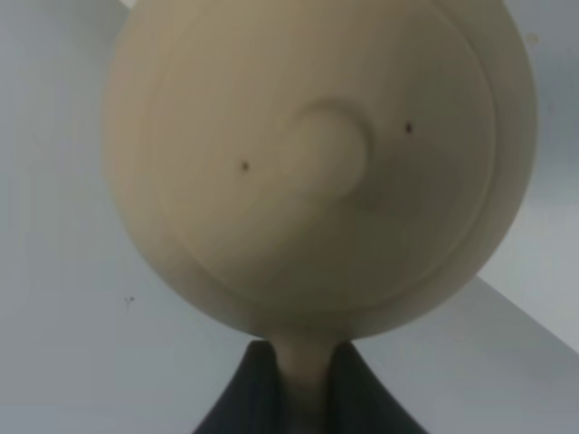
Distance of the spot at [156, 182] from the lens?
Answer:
The depth is 10.0 cm.
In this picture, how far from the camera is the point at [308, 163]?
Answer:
Roughly 9.4 cm.
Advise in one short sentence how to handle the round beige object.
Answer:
Keep a steady grip on its narrow stem-like part and move it slowly so it doesn't slip or knock into anything.
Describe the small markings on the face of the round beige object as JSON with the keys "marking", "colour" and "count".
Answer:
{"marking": "small spots", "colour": "dark", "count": 2}
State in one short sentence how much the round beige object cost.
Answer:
I can't tell its price from the photo.
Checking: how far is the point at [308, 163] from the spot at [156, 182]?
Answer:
2.8 cm
